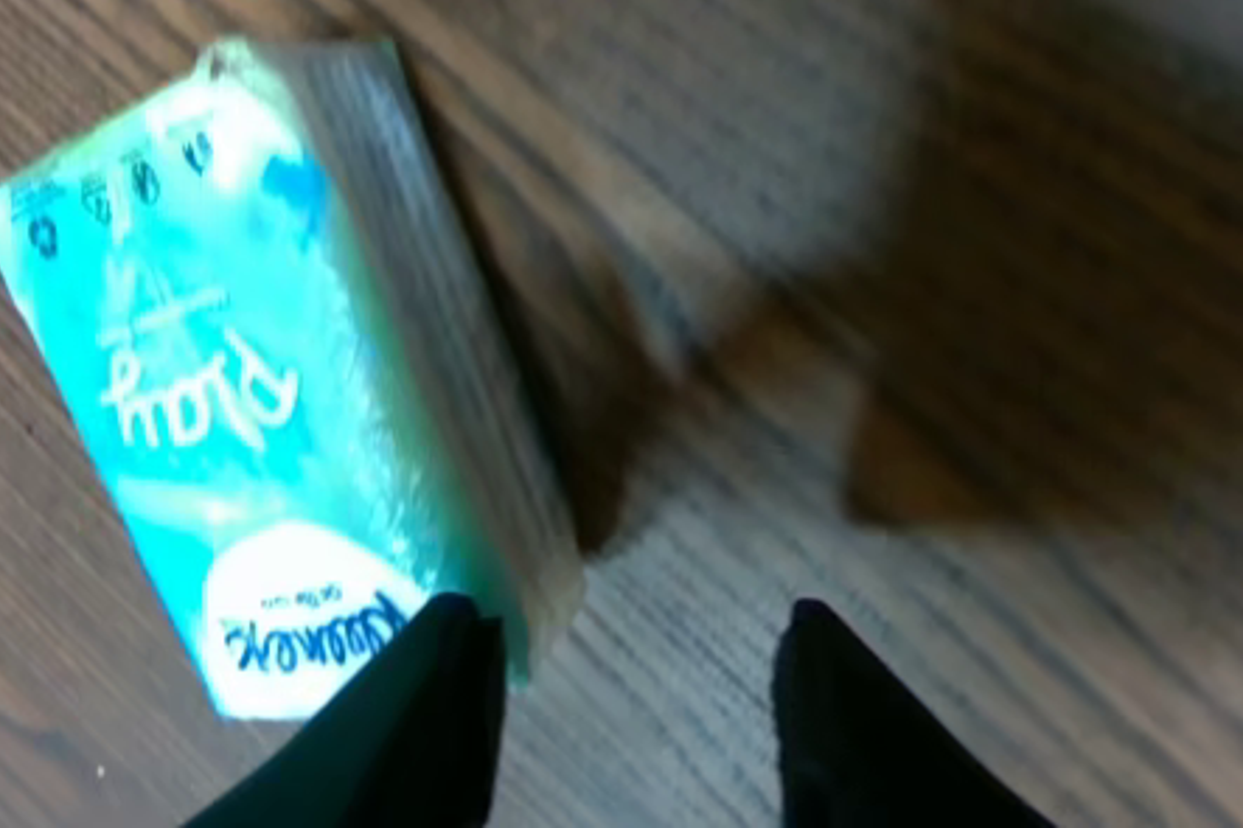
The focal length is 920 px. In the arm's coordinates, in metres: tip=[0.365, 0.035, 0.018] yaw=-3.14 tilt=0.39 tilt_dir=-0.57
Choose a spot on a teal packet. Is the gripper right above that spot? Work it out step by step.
Teal packet: pixel (228, 242)
Where the gripper would land: (674, 543)
Offset right in the picture ≈ -0.041 m
Offset up in the picture ≈ 0.041 m
Picture right, in the arm's axes = (cos(yaw), sin(yaw)) = (cos(-3.14), sin(-3.14)) = (-1.000, -0.002)
Picture up, in the arm's axes = (-sin(yaw), cos(yaw)) = (0.002, -1.000)
Move = offset right * picture right + offset up * picture up = -0.041 * (-1.000, -0.002) + 0.041 * (0.002, -1.000) = (0.041, -0.041) m
Goal = tip + move = (0.365, 0.035) + (0.041, -0.041) = (0.406, -0.006) m
Length of the move = sqrt(0.041^2 + (-0.041)^2) = 0.058 m
Lined up (within 0.02 m)? 0.058 >= 0.02, so no
